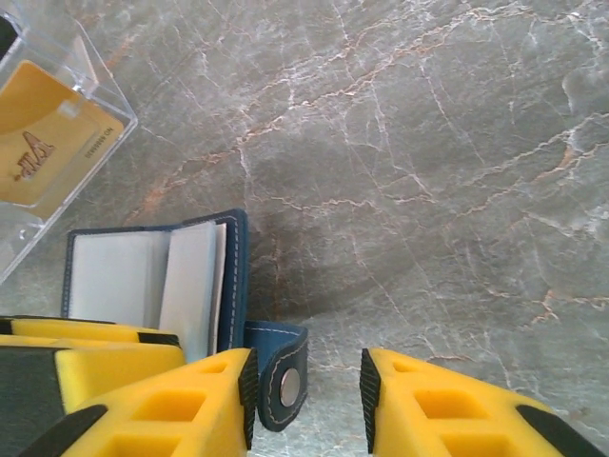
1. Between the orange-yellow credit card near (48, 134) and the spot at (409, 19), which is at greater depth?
the orange-yellow credit card near (48, 134)
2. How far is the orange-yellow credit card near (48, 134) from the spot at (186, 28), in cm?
roughly 9.8 cm
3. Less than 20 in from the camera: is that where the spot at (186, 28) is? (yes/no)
yes
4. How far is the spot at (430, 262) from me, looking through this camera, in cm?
roughly 14.6 cm
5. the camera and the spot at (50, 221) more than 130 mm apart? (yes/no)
yes
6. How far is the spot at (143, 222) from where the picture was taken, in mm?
roughly 209 mm
